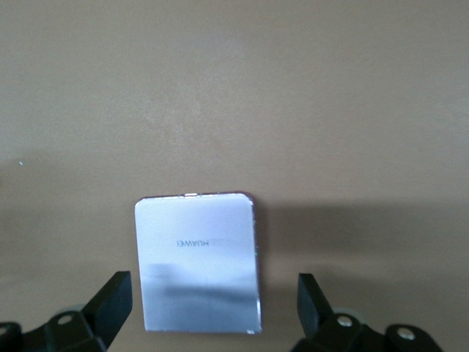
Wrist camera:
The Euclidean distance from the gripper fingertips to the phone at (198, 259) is 2.0cm.
